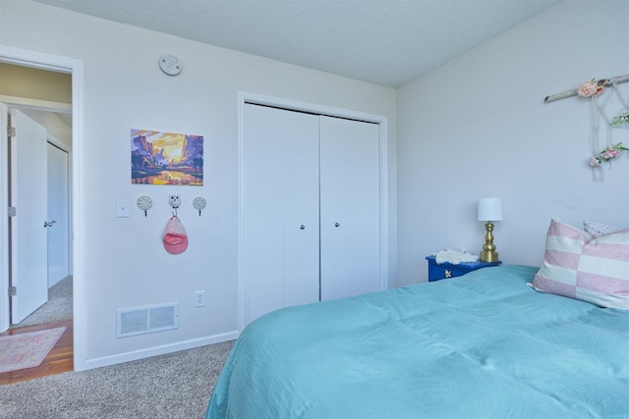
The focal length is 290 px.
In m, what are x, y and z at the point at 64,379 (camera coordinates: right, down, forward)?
(-1.62, 1.10, 1.89)

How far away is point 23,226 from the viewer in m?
2.83

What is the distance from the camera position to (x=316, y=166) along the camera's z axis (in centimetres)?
291

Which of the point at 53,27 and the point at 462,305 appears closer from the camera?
the point at 462,305

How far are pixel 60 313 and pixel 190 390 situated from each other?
227 centimetres

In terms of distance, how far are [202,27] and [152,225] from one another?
4.99 feet

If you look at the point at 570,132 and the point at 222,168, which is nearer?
the point at 570,132

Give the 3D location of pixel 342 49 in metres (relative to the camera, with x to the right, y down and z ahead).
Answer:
(0.24, -1.34, 2.46)

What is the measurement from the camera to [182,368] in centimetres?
203

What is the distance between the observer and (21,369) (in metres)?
2.00

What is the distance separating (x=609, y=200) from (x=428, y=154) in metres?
1.43

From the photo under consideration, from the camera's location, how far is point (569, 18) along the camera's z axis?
1.83 m

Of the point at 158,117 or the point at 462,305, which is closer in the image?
the point at 462,305

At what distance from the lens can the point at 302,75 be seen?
2.78 m

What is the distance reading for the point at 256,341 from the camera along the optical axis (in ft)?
3.20

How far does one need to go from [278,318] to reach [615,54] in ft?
7.47

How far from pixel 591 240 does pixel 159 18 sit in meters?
2.85

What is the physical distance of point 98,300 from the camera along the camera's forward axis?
208cm

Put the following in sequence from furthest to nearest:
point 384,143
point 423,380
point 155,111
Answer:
1. point 384,143
2. point 155,111
3. point 423,380

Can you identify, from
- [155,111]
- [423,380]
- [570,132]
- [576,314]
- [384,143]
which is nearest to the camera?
[423,380]

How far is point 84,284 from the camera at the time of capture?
203 centimetres

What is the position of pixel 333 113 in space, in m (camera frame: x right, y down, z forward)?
(0.19, -0.97, 2.96)

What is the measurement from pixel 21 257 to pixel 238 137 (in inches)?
94.6
